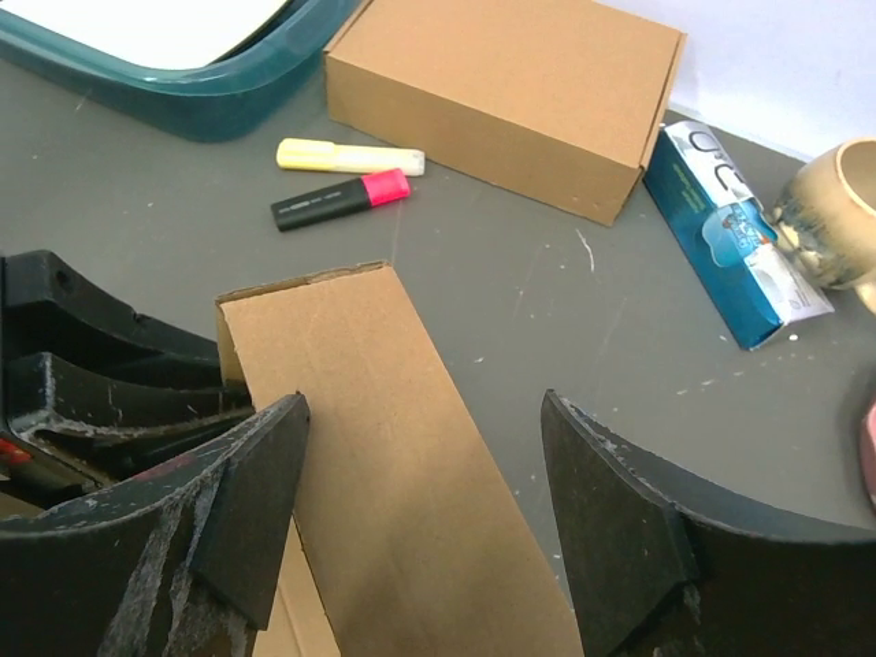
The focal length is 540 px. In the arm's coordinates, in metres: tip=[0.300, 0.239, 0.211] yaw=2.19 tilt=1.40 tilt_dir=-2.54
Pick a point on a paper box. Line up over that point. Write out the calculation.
Paper box: at (537, 99)
Where the gripper would land: (421, 422)
Gap right in the image ≈ 0.090 m
Gap up in the image ≈ 0.303 m
Image right, in the arm's axes = (cos(yaw), sin(yaw)) = (cos(2.19), sin(2.19)) = (-0.580, 0.814)
Image up, in the arm's axes = (-sin(yaw), cos(yaw)) = (-0.814, -0.580)
Move = gap right * image right + gap up * image up = 0.090 * (-0.580, 0.814) + 0.303 * (-0.814, -0.580) = (-0.299, -0.102) m
Target = tip + move = (0.300, 0.239) + (-0.299, -0.102) = (0.001, 0.137) m
Length of the move = sqrt((-0.299)^2 + (-0.102)^2) = 0.316 m
Already lined up (within 0.02 m)? 0.316 >= 0.02, so no
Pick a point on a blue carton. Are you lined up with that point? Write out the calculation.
Blue carton: at (713, 212)
Where the gripper would land: (421, 422)
Gap right in the image ≈ 0.231 m
Gap up in the image ≈ 0.229 m
Image right, in the arm's axes = (cos(yaw), sin(yaw)) = (cos(2.19), sin(2.19)) = (-0.580, 0.814)
Image up, in the arm's axes = (-sin(yaw), cos(yaw)) = (-0.814, -0.580)
Move = gap right * image right + gap up * image up = 0.231 * (-0.580, 0.814) + 0.229 * (-0.814, -0.580) = (-0.320, 0.055) m
Target = tip + move = (0.300, 0.239) + (-0.320, 0.055) = (-0.020, 0.294) m
Length of the move = sqrt((-0.320)^2 + 0.055^2) = 0.325 m
Lined up (within 0.02 m)? 0.325 >= 0.02, so no
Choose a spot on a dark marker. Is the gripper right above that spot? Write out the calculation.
Dark marker: at (372, 190)
Where the gripper would land: (421, 422)
Gap right in the image ≈ -0.031 m
Gap up in the image ≈ 0.244 m
Image right, in the arm's axes = (cos(yaw), sin(yaw)) = (cos(2.19), sin(2.19)) = (-0.580, 0.814)
Image up, in the arm's axes = (-sin(yaw), cos(yaw)) = (-0.814, -0.580)
Move = gap right * image right + gap up * image up = -0.031 * (-0.580, 0.814) + 0.244 * (-0.814, -0.580) = (-0.181, -0.167) m
Target = tip + move = (0.300, 0.239) + (-0.181, -0.167) = (0.119, 0.072) m
Length of the move = sqrt((-0.181)^2 + (-0.167)^2) = 0.246 m
Lined up (within 0.02 m)? 0.246 >= 0.02, so no
